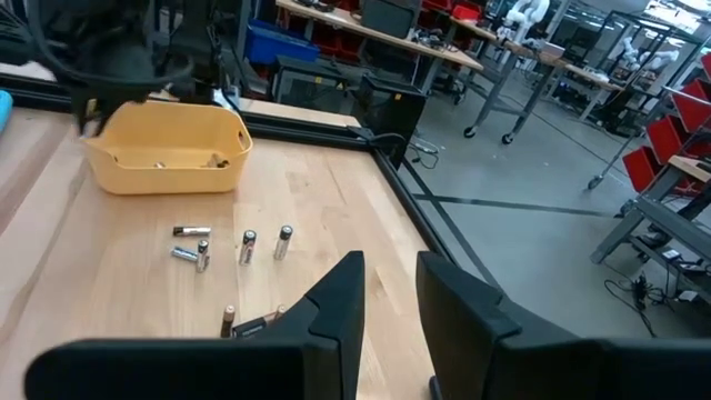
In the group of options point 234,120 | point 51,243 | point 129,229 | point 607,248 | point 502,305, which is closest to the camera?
point 502,305

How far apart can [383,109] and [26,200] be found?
7.559ft

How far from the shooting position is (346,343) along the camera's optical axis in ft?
0.21

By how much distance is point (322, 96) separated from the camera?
240.7 centimetres

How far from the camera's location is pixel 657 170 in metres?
3.23

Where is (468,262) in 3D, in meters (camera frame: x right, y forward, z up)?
(0.628, 2.027, -0.342)

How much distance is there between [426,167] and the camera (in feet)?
9.41

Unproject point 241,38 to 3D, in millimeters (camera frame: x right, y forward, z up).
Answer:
(-843, 2584, 1193)

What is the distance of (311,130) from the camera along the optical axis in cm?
75.4

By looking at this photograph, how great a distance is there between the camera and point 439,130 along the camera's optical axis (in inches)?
144.81

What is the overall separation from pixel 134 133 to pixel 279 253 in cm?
29.8

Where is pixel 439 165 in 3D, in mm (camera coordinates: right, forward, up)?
(683, 2991, 313)

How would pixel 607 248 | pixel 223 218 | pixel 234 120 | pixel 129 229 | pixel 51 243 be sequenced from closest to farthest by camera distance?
pixel 51 243, pixel 129 229, pixel 223 218, pixel 234 120, pixel 607 248

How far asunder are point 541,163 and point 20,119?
162.96 inches

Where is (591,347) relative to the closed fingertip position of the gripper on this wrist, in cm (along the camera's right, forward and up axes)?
(1.5, -7.1, 0.3)

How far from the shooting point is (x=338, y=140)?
751 millimetres

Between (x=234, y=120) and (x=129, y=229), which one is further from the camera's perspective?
(x=234, y=120)

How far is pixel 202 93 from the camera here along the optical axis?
63.2 centimetres

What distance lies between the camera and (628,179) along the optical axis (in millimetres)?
4251

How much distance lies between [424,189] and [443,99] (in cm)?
258.5

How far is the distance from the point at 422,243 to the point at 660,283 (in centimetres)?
281.3

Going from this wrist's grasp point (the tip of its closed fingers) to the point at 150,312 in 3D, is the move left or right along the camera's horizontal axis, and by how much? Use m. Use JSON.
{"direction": "left", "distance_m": 0.214}

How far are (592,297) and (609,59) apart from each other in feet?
13.58

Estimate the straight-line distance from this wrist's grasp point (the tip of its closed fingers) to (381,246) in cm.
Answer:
43.6

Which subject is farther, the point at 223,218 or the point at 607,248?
the point at 607,248

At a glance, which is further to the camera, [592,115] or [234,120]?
[592,115]

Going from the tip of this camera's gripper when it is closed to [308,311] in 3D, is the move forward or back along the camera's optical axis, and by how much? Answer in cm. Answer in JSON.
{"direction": "back", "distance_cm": 4.2}
